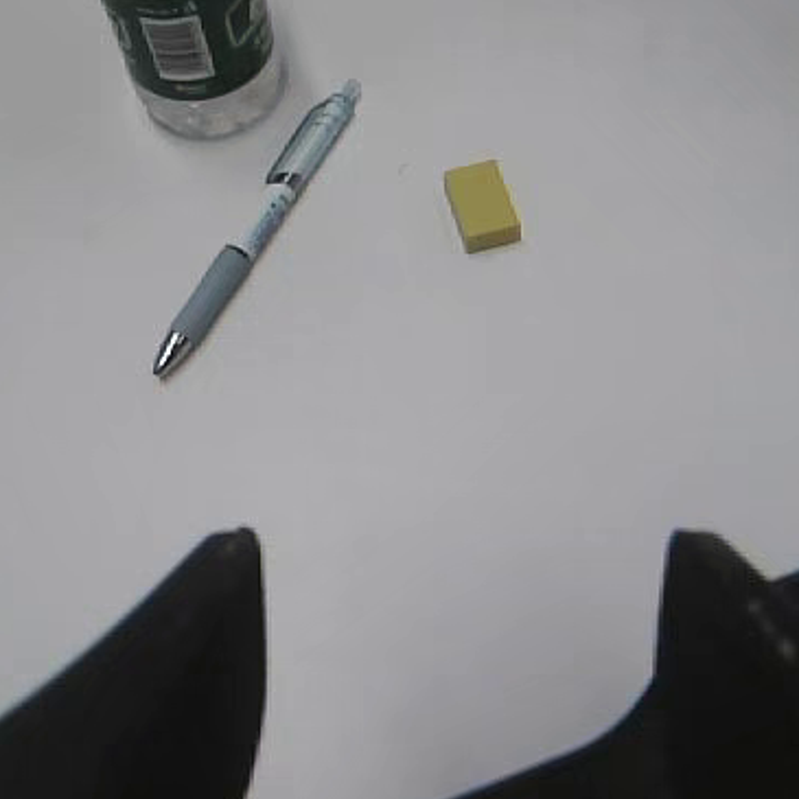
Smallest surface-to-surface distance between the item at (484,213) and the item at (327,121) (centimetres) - 5.1 cm
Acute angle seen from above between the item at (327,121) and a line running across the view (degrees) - 66°
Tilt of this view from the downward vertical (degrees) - 26°
